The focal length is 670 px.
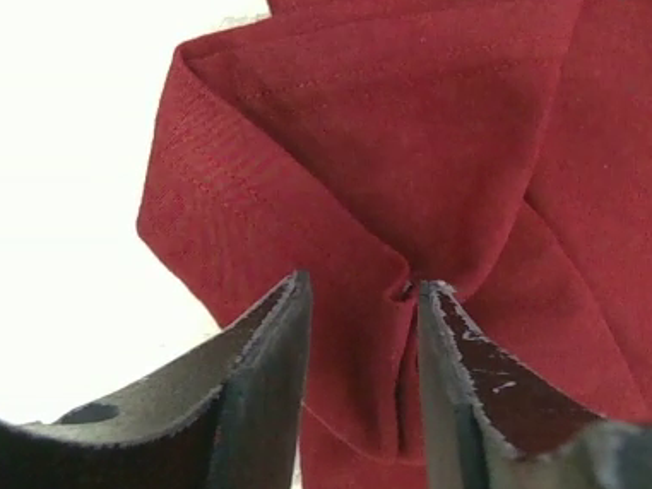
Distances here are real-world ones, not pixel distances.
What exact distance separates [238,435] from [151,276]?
5.69 inches

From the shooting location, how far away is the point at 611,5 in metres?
0.21

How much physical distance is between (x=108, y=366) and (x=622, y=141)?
0.19 metres

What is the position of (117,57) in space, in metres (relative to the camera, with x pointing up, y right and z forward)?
(0.054, -0.059, 0.195)

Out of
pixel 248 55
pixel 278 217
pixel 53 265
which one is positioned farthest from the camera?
pixel 53 265

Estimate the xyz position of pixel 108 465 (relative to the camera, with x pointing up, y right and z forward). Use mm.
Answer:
(-15, -15, 48)

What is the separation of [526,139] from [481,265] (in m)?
0.04

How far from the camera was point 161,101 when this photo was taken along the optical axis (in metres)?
0.18

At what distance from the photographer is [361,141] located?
0.587 feet

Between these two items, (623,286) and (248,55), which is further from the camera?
(623,286)

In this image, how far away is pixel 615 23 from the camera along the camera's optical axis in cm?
20.9

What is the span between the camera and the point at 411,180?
180mm

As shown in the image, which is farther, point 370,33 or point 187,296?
point 187,296

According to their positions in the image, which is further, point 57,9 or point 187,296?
point 187,296

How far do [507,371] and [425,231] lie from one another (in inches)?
3.62

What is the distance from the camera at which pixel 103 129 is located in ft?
0.66

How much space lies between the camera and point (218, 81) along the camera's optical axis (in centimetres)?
18.6

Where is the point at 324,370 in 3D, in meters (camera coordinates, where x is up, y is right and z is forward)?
(-0.032, 0.000, 0.174)

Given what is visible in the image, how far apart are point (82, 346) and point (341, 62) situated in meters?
0.12

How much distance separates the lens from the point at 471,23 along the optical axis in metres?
0.20

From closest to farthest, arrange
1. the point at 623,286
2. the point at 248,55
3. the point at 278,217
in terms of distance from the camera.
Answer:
1. the point at 278,217
2. the point at 248,55
3. the point at 623,286

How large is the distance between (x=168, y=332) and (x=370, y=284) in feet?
0.27

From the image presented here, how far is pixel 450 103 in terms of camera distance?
7.35 inches
